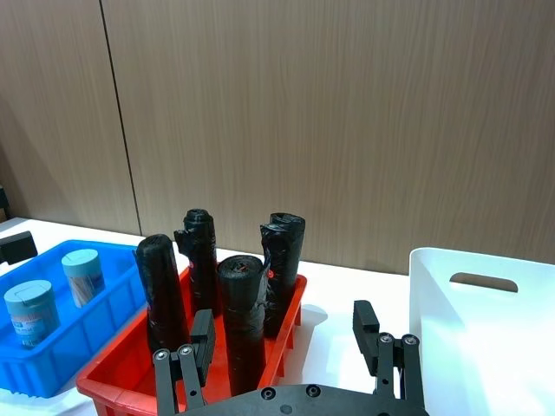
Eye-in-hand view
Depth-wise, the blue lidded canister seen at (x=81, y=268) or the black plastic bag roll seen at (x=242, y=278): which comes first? Pretty sure it's the black plastic bag roll.
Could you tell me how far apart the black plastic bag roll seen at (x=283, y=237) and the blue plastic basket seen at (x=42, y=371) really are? It comes to 30.0 cm.
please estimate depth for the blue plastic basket Estimated at 36.2 cm.
